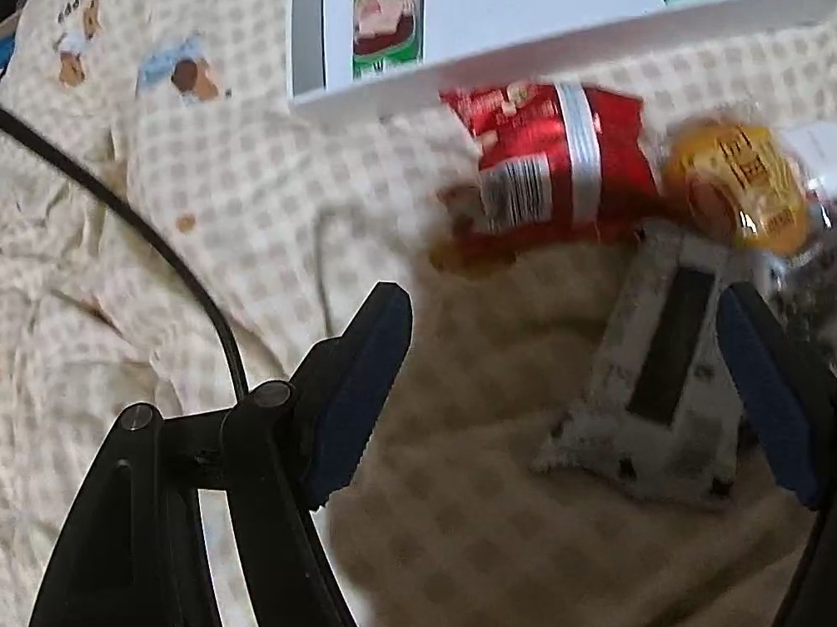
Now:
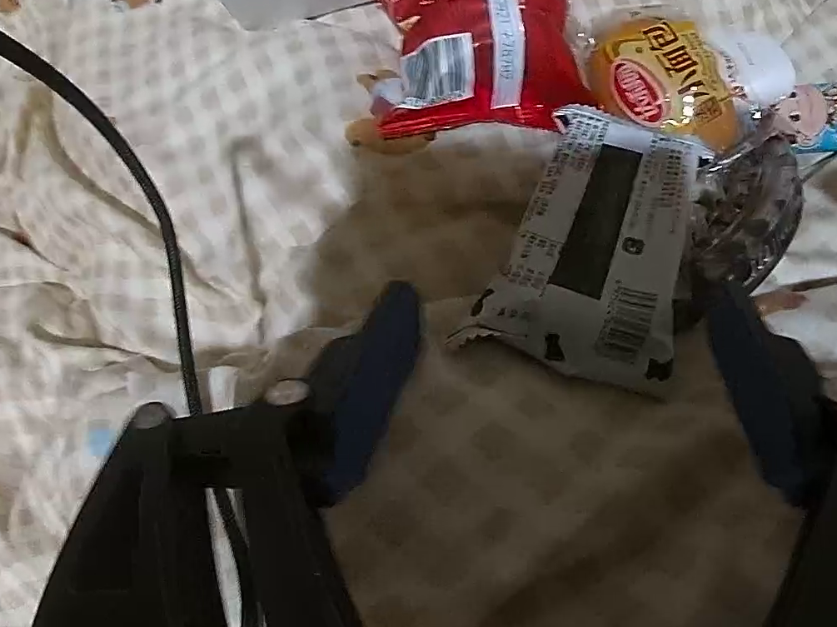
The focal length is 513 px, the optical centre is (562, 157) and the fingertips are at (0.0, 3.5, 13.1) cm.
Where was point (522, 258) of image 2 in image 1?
[601, 386]
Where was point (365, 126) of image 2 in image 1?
[447, 250]
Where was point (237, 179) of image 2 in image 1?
[322, 287]
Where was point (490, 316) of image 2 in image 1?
[570, 443]
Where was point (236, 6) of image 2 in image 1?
[309, 113]
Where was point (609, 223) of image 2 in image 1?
[682, 352]
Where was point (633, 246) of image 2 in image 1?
[704, 373]
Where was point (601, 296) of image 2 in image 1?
[673, 424]
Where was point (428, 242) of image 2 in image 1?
[511, 360]
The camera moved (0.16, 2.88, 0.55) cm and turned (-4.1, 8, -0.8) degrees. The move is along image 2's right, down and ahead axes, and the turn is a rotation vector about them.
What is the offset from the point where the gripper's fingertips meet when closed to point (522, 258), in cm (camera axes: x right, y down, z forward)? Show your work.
In image 1: (601, 386)
Lens distortion: too large to triangulate
Estimated depth ≈ 13.5 cm
Right of the camera = (x - centre x) × depth / focal length = (522 - 562) × 13.5 / 513 = -1.1 cm
Down from the camera = (y - centre y) × depth / focal length = (258 - 157) × 13.5 / 513 = 2.7 cm
Offset = (right, down, depth) - fingertips = (-1.1, 2.7, 13.5) - (0.0, 3.5, 13.1) = (-1.1, -0.8, 0.4) cm
Is that point where the fingertips would close? maybe
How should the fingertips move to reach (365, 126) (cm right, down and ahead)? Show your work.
In image 1: (447, 250)
Lens distortion: small
Corrected for the turn = (447, 250) rotated by (4.1, -8, 0.8) degrees = (369, 213)
Disparity in y = 213 - 126 = 87 px
Pixels from centre = 213 - 157 = 56 px
Depth = (focal length × move down - pixels from centre × move ahead) / disparity = (513 × 2.88 - 56 × 0.55) / 87 = (1477.44 - 30.8) / 87 = 1446.64 / 87 = 16.6 cm
Right of the camera ≈ -6.8 cm
Down from the camera ≈ -1.1 cm
Offset = (right, down, depth) - fingertips = (-6.8, -1.1, 16.6) - (0.0, 3.5, 13.1) = (-6.8, -4.6, 3.5) cm
Is that point where the fingertips would close? no
